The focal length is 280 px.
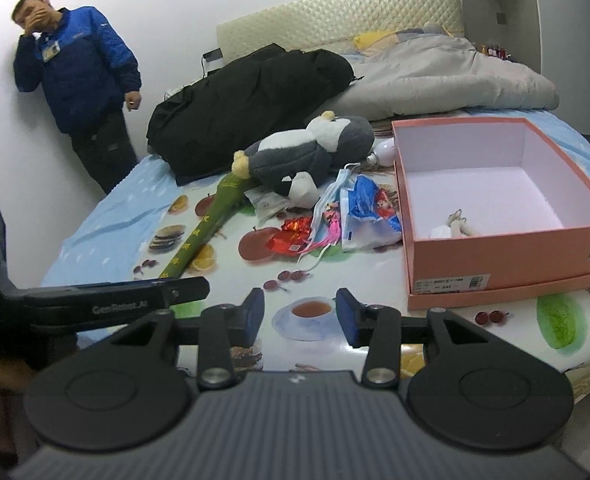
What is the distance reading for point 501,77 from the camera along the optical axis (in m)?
0.616

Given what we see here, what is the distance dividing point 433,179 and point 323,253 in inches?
11.19

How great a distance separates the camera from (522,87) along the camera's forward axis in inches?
23.62

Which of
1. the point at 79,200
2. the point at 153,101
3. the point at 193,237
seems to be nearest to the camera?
the point at 193,237

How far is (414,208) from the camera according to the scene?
0.469 metres

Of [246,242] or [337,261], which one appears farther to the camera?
[246,242]

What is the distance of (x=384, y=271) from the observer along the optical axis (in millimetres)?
393

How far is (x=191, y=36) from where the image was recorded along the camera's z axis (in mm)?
1756

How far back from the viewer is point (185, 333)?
8.5 centimetres

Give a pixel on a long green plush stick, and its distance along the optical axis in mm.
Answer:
(204,232), 539 mm

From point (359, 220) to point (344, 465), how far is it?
0.414 metres

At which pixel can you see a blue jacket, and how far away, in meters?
(78, 80), 0.880 meters

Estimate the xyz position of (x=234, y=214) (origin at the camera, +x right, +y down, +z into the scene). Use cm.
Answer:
(-13.3, -5.5, 60.5)

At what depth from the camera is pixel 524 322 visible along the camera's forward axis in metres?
0.258

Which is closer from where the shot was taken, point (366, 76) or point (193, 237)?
point (193, 237)

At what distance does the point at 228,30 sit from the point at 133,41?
2.430 ft

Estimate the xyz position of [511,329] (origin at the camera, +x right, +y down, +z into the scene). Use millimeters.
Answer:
(267, 115, 260)

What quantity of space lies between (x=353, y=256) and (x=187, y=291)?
0.292 metres

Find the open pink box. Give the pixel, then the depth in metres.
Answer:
(503, 254), 0.240 metres

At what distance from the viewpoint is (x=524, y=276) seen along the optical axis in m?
0.253
